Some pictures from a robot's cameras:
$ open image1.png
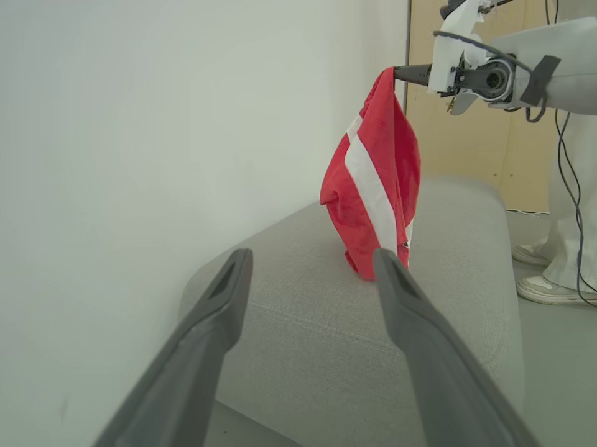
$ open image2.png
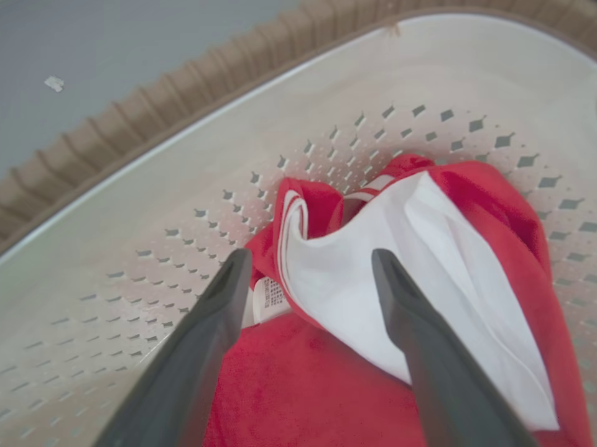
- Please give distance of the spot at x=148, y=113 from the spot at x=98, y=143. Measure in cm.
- 1.5cm
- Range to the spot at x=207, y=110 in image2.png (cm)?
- Maybe 9.1cm.
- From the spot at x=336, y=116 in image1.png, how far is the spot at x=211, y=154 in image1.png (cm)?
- roughly 54.0cm
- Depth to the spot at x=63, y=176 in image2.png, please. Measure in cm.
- It's 8.3cm away.
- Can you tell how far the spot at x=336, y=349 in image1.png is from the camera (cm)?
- 39.0cm from the camera.
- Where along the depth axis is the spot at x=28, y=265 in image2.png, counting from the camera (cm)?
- I'd say 9.4cm.
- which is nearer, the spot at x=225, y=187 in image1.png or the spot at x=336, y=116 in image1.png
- The spot at x=225, y=187 in image1.png sits closer.
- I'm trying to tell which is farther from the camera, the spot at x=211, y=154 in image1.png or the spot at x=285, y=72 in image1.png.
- It's the spot at x=285, y=72 in image1.png.
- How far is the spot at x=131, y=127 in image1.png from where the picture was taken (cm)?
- That's 47.1cm.
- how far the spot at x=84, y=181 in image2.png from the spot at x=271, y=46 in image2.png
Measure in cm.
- It's about 6.6cm.
